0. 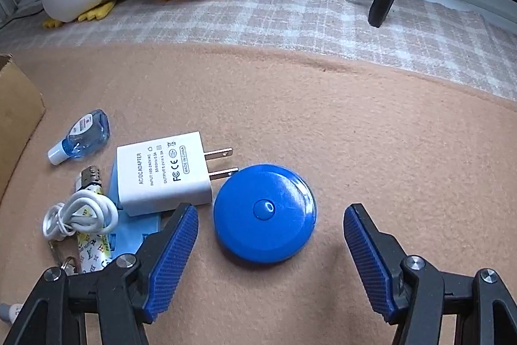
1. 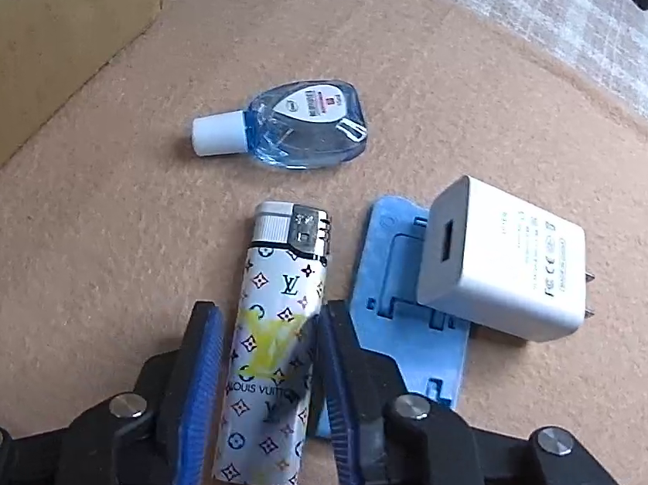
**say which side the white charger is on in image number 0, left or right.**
left

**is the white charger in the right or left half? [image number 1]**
right

